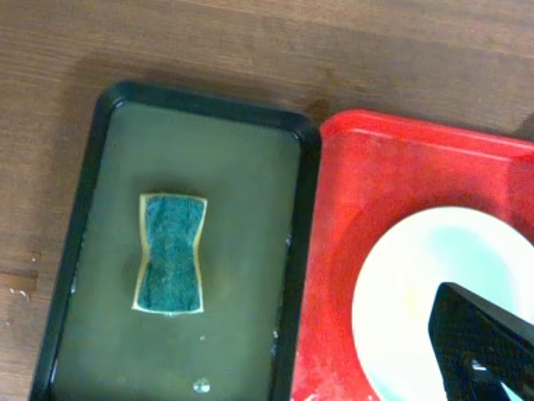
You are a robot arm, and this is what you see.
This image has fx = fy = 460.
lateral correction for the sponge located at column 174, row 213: left
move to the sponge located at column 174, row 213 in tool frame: left: 30 mm / down: 132 mm / forward: 233 mm
